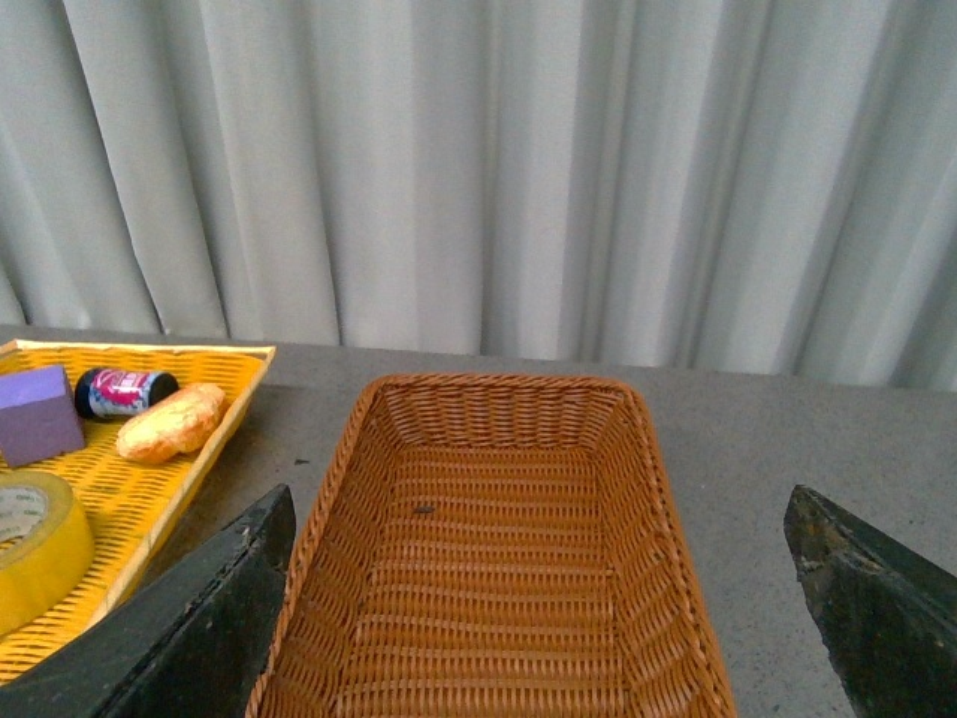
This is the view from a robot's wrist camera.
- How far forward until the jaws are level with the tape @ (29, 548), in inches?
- 7.7 inches
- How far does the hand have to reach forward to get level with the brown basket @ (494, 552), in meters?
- 0.228 meters
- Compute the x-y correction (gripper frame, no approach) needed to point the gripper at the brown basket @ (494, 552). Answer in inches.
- right: 0.1 inches, then down: 10.3 inches
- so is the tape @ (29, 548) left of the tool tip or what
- yes
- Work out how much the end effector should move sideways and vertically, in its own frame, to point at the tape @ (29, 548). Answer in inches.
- left: 11.8 inches, then down: 8.8 inches
